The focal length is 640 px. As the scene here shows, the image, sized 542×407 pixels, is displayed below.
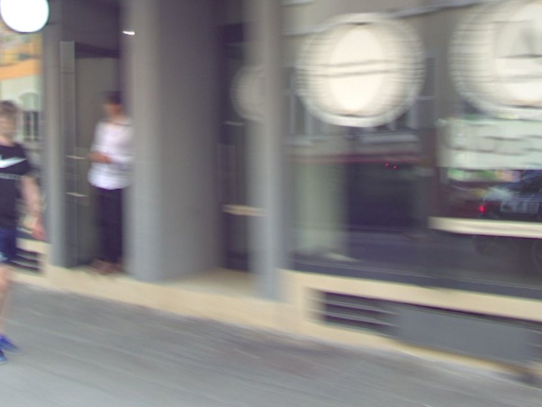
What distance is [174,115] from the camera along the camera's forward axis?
5883 mm

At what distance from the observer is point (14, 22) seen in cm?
603

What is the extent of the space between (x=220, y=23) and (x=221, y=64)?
0.49 metres

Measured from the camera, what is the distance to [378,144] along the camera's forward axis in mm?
4662

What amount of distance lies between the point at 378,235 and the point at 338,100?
0.99 m

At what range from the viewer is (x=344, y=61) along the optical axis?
4.74 m

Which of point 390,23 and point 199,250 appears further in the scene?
point 199,250

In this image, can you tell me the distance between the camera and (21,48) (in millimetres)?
6684

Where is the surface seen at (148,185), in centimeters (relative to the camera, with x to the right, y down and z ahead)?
(-112, -16, 576)

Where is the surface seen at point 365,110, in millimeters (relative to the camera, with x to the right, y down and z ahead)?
(653, -644, 4690)

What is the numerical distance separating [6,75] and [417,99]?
4686 mm

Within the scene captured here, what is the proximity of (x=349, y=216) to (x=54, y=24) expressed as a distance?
3706 millimetres

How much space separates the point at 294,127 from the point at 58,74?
288cm

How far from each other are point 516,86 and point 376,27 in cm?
98

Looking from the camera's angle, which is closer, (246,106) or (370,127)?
(370,127)

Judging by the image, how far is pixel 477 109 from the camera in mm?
4334

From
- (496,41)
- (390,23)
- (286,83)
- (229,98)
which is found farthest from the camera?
(229,98)

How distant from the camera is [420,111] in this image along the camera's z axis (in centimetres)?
450

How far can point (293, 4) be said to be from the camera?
494 cm

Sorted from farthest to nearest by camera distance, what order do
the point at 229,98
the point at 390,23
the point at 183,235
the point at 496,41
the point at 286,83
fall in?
1. the point at 229,98
2. the point at 183,235
3. the point at 286,83
4. the point at 390,23
5. the point at 496,41

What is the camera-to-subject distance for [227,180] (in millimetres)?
6415

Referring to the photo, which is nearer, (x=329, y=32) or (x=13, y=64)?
(x=329, y=32)

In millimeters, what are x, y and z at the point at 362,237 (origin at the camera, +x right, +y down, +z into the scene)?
(627, 225, 4757)
